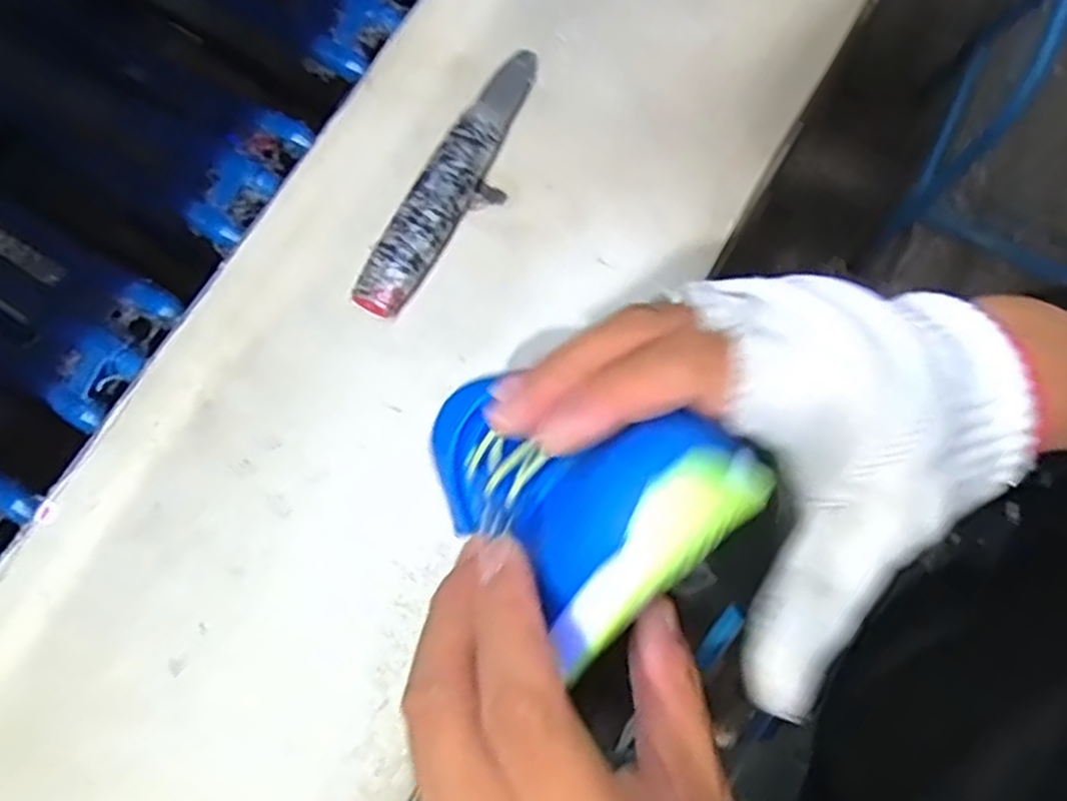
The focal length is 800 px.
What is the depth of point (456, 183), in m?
0.42
